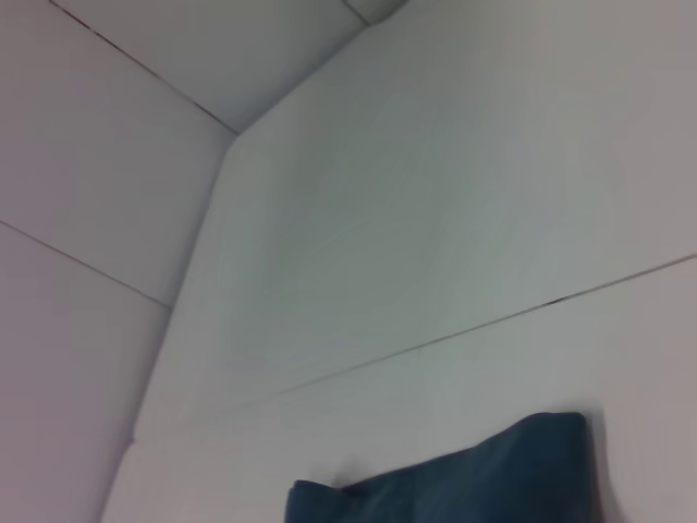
I wonder if the point at column 431, row 167 is further away from the camera than the point at column 87, row 493.
Answer:
No.
Where along the depth axis is the point at column 619, row 458, counting from the camera, in cm?
Answer:
Somewhere near 37.8 centimetres.
Work out how much farther the point at column 135, row 55 lies from the camera than the point at column 328, row 494 does. (Unit: cm)
Answer:
Depth difference is 59.9 centimetres.
